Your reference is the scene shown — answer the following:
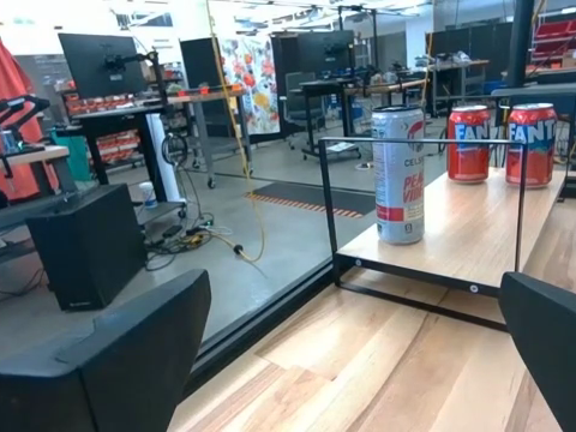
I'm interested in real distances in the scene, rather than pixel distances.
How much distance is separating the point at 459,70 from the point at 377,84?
88.3cm

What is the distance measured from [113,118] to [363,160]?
245.9 cm

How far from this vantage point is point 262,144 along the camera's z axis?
6.135 meters

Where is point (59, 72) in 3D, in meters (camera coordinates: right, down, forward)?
(-2.102, -1.324, 3.769)

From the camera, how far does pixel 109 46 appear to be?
7.204 ft

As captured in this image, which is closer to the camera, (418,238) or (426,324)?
(426,324)

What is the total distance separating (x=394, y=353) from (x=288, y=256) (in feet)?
6.702

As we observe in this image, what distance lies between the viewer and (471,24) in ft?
12.826

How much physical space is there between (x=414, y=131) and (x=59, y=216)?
1.892 m

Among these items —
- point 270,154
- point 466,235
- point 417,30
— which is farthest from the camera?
point 270,154

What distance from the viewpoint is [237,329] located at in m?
0.390

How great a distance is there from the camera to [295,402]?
307 millimetres

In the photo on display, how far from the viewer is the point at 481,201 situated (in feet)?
1.772

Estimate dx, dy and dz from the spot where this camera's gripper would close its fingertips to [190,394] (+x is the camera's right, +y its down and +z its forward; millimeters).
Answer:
(-102, 131, 225)

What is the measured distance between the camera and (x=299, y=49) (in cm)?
438.8

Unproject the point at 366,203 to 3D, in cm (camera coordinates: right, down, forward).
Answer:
(59.4, -9.3, 288.1)

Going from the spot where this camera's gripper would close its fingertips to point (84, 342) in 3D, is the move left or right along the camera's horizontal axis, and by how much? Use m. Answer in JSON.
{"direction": "left", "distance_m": 0.053}

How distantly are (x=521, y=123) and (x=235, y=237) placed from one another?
235.2 cm

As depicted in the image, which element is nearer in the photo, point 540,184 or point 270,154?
point 540,184

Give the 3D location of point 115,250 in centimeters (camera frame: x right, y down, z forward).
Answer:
(-94.6, 19.1, 222.8)

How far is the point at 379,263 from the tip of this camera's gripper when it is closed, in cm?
32.0

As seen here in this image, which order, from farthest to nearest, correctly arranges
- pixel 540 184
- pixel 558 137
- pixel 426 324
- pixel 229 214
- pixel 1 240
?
1. pixel 229 214
2. pixel 1 240
3. pixel 558 137
4. pixel 540 184
5. pixel 426 324

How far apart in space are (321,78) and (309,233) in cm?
247.4

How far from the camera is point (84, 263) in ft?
6.467

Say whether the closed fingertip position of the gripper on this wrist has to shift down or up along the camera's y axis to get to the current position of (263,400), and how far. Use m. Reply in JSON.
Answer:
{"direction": "down", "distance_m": 0.129}

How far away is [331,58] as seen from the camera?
4.339 m
